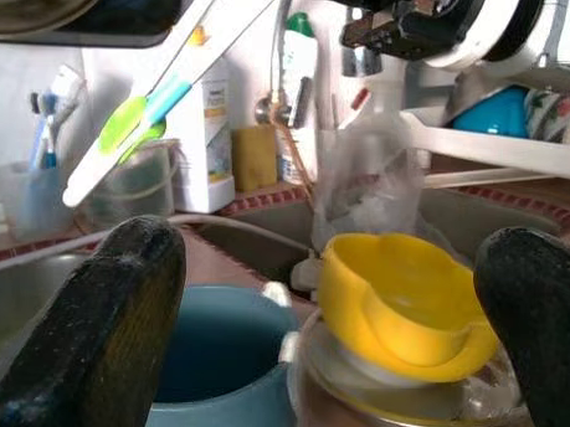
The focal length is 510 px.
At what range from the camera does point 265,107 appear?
755 millimetres

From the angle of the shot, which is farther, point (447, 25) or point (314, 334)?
point (314, 334)

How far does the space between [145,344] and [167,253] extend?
18 millimetres

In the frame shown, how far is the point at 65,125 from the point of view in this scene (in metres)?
0.611

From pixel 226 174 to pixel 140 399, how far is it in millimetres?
591

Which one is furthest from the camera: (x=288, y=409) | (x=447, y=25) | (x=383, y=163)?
(x=383, y=163)

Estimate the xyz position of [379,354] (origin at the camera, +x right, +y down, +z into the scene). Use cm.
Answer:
(4.6, 6.9, 24.4)

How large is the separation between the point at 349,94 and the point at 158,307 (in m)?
0.806

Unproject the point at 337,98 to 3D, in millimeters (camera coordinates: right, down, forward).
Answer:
(87, -193, 833)

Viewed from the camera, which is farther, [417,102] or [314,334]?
[417,102]

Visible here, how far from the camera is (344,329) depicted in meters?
0.267

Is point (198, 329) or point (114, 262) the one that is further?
point (198, 329)

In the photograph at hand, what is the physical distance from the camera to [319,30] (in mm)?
796

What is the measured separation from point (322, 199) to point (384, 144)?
0.154 meters

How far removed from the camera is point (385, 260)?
343 millimetres

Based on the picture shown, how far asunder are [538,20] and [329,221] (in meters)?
0.552

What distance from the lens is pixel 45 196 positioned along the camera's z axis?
55.4 cm

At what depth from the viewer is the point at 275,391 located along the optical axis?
0.182 metres

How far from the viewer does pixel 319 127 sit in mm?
771

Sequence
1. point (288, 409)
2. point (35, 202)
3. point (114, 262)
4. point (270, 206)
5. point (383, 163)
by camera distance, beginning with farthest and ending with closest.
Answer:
point (383, 163) → point (270, 206) → point (35, 202) → point (288, 409) → point (114, 262)

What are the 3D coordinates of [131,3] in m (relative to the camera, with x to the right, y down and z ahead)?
(-0.178, -0.244, 0.574)

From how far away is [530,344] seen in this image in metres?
0.082

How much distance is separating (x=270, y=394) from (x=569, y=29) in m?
0.216
